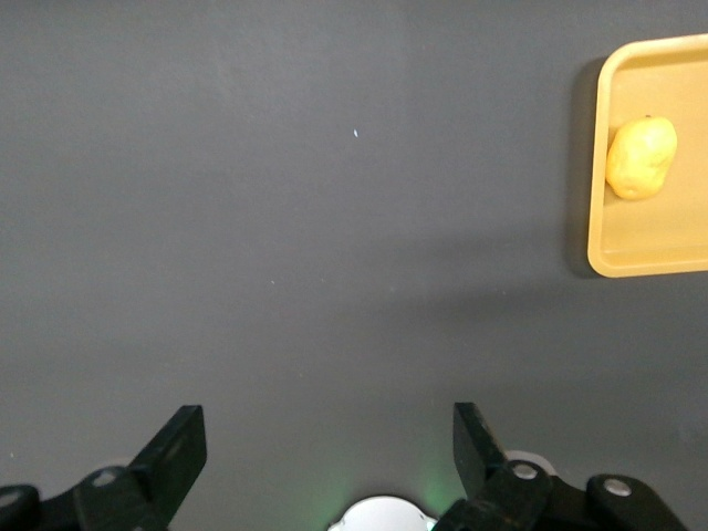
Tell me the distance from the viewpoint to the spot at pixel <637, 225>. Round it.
Roughly 21 in
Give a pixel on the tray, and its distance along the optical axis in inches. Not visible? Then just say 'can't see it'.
<664, 238>, 21 in
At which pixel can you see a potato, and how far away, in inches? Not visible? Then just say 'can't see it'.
<641, 158>, 18 in
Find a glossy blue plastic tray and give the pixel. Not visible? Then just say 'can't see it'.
can't see it
